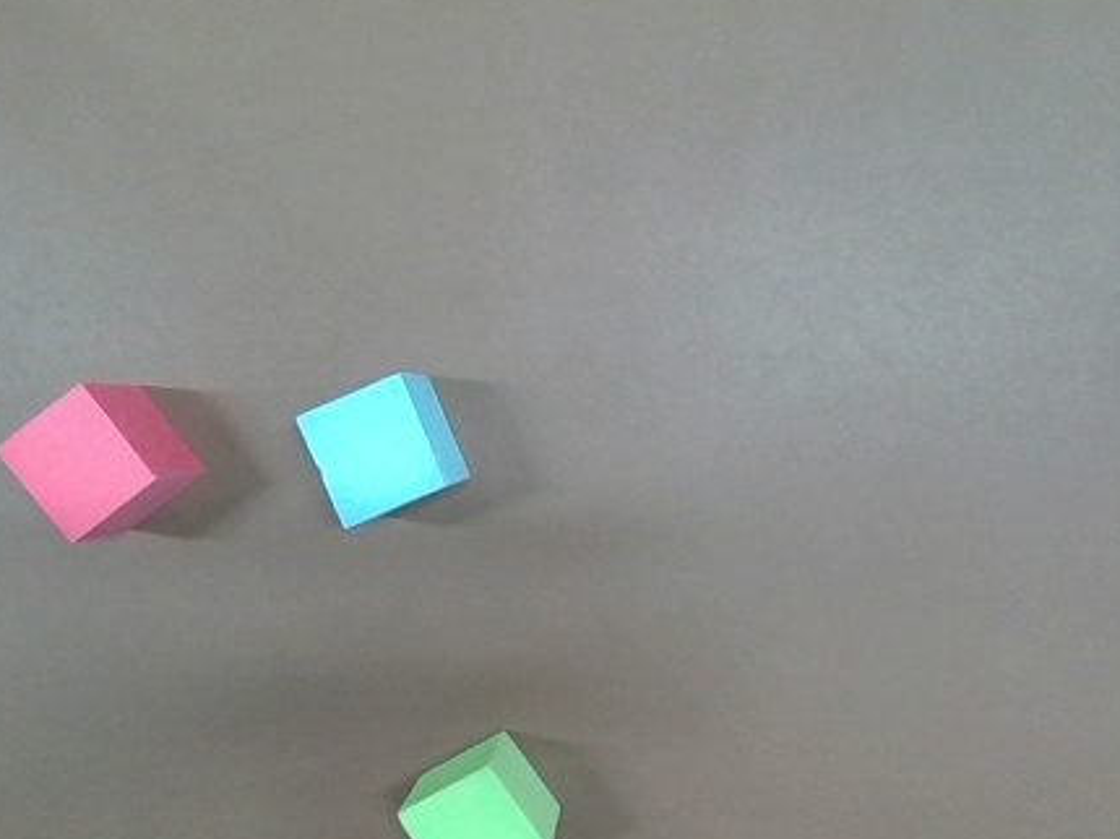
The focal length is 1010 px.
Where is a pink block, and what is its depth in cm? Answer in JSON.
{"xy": [97, 459], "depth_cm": 50.3}
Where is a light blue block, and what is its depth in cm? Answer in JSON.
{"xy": [381, 446], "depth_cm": 50.1}
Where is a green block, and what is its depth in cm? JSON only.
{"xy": [480, 814], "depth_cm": 53.2}
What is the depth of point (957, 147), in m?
0.529
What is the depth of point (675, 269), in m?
0.542
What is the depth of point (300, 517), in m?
0.569
